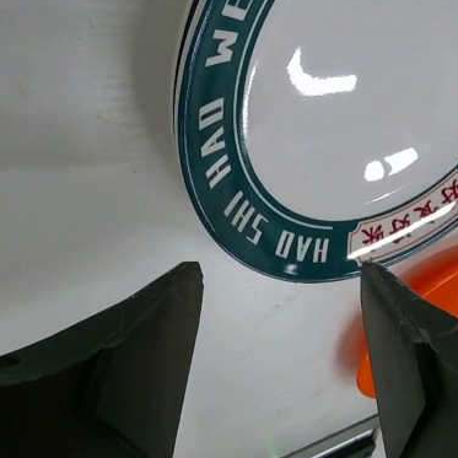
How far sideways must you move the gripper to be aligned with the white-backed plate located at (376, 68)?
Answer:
0.036 metres right
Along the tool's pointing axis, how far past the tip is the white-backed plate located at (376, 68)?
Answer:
0.074 metres
